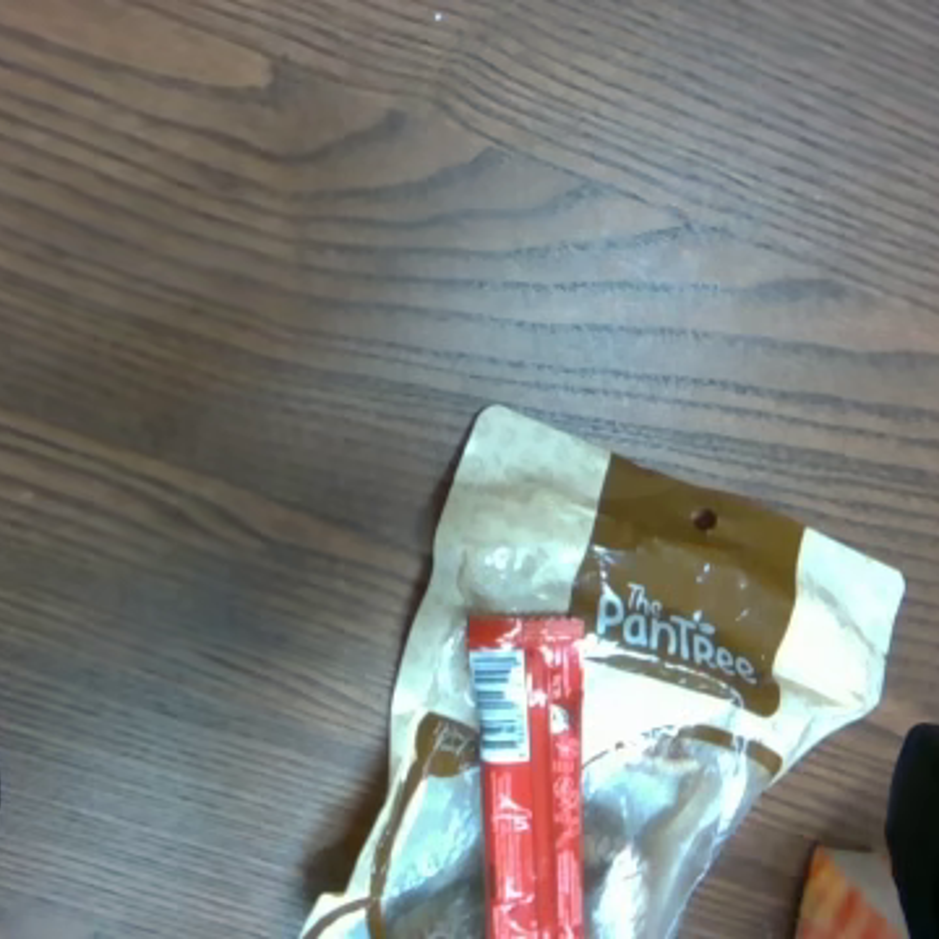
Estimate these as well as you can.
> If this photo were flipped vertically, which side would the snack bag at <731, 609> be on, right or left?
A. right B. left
A
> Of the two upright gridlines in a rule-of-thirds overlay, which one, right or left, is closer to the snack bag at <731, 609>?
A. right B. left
A
